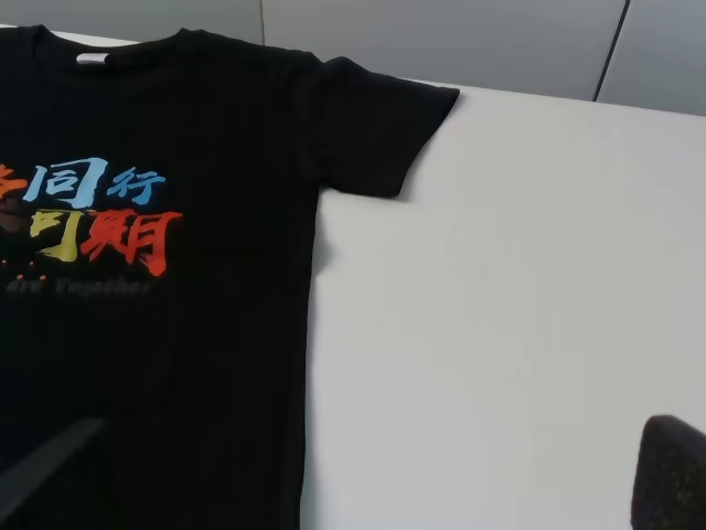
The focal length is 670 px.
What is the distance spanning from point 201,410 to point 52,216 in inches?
8.17

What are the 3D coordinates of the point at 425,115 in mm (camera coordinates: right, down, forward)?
(64, -140, 623)

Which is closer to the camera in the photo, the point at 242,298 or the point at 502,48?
the point at 242,298

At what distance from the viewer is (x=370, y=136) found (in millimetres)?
601

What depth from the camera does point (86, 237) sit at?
0.506m

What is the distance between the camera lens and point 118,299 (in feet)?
1.549

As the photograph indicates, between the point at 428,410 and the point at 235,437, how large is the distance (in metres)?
0.121

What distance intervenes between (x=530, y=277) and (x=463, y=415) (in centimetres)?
13.1

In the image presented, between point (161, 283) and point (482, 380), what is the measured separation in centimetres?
23.5

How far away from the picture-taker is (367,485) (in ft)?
1.291

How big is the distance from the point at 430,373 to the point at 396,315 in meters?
0.051

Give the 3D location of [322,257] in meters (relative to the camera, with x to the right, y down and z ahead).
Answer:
(-0.025, -0.007, 0.504)

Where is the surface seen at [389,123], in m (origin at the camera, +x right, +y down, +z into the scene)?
(0.031, -0.131, 0.614)

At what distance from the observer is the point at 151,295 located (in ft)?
1.561

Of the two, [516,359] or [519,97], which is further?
[519,97]

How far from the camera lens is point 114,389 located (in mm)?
426

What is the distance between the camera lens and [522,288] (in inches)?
19.58

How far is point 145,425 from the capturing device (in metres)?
0.411

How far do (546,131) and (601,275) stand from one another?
6.51 inches

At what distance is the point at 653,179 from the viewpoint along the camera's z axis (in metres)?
0.581

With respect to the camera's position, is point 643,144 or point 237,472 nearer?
point 237,472
